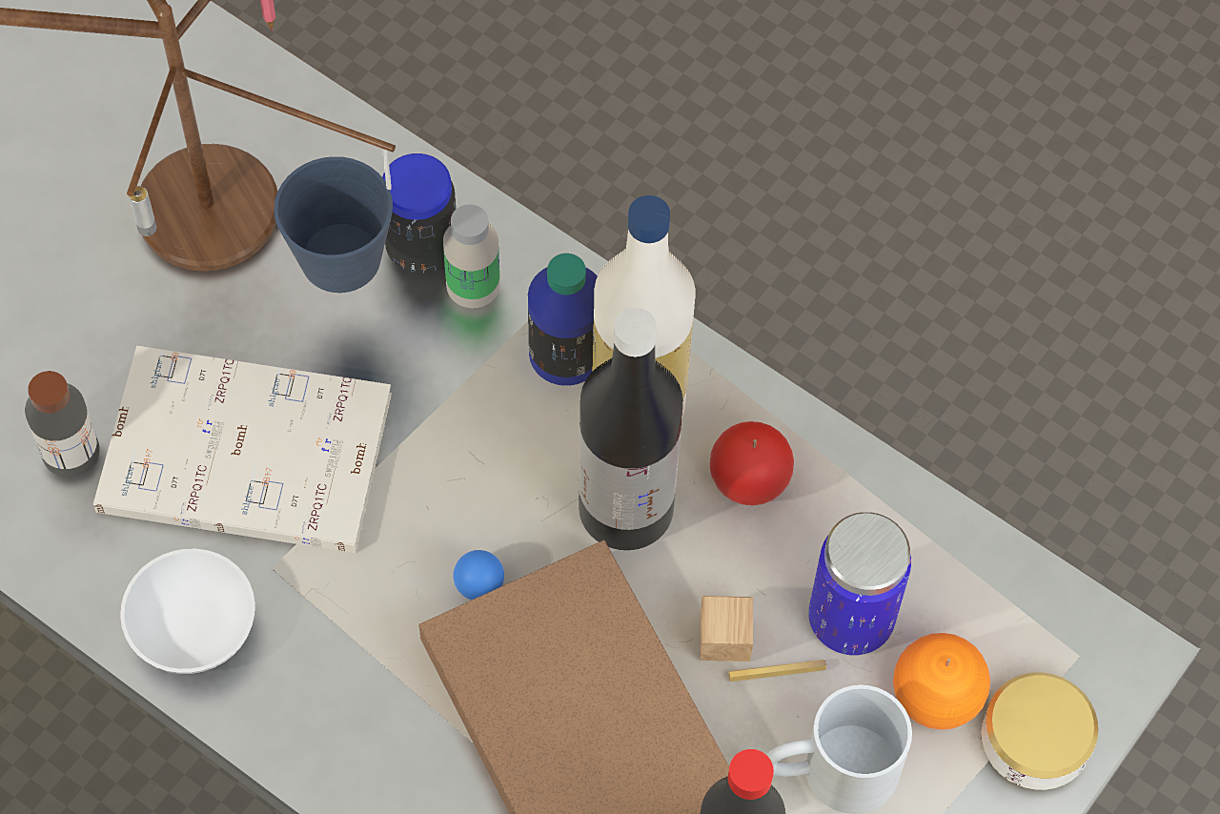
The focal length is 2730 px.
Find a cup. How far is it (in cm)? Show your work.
Location: (335, 221)
Opposite edges: (307, 163), (373, 277)
Size in the image = √((373 - 307)² + (277 - 163)²) = 132 px
True size ≈ 10.2 cm
Depth = focal length × true size / size in the image = 2730 × 10.2 / 132 = 211.0 cm
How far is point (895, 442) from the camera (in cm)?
304.7
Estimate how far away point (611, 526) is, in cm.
212.4
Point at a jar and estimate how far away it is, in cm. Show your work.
Location: (419, 212)
Opposite edges: (392, 212), (451, 215)
Size in the image = √((451 - 392)² + (215 - 212)²) = 59 px
True size ≈ 4.9 cm
Depth = focal length × true size / size in the image = 2730 × 4.9 / 59 = 226.7 cm
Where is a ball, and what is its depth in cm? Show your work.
Location: (477, 574)
Opposite edges: (455, 582), (499, 562)
Size in the image = √((499 - 455)² + (582 - 562)²) = 48 px
True size ≈ 3.7 cm
Depth = focal length × true size / size in the image = 2730 × 3.7 / 48 = 210.4 cm
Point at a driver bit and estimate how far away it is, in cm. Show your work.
Location: (777, 670)
Opposite edges: (728, 676), (826, 664)
Size in the image = √((826 - 728)² + (676 - 664)²) = 99 px
True size ≈ 7.6 cm
Depth = focal length × true size / size in the image = 2730 × 7.6 / 99 = 209.6 cm
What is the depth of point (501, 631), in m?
2.092
